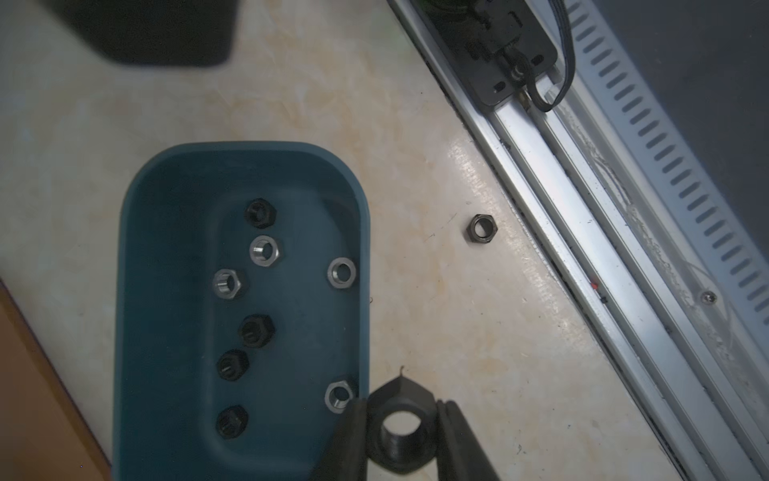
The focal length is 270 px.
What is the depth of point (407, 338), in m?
0.224
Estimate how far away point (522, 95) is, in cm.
22.1
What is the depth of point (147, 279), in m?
0.188
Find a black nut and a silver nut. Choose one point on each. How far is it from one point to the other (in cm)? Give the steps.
Black nut: pixel (257, 328), depth ≈ 22.3 cm
Silver nut: pixel (257, 249), depth ≈ 22.4 cm
Offset across the image ≈ 6.1 cm
Depth offset = 22.4 − 22.3 = 0.1 cm
Straight-line distance = √(offset across the image² + depth offset²) = √(6.1² + 0.1²) = 6.1 cm
